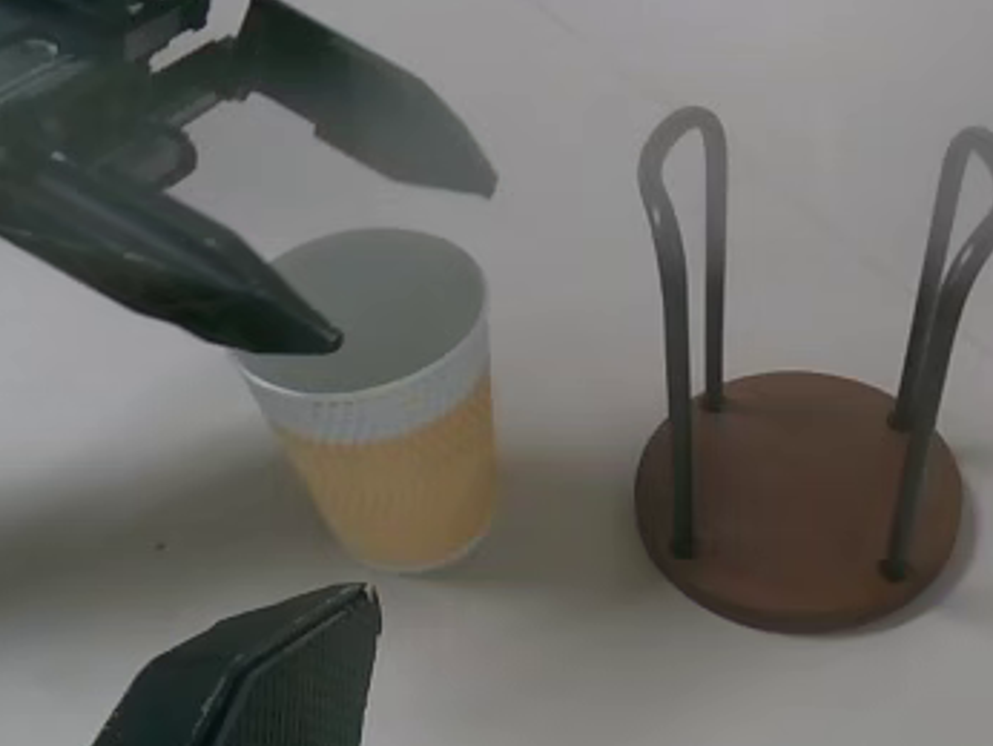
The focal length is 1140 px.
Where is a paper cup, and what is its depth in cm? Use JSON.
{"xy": [383, 426], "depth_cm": 29.6}
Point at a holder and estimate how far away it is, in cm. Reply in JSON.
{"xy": [825, 526], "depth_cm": 35.5}
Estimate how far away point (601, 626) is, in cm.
33.8
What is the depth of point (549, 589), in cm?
34.7
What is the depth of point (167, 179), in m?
0.268
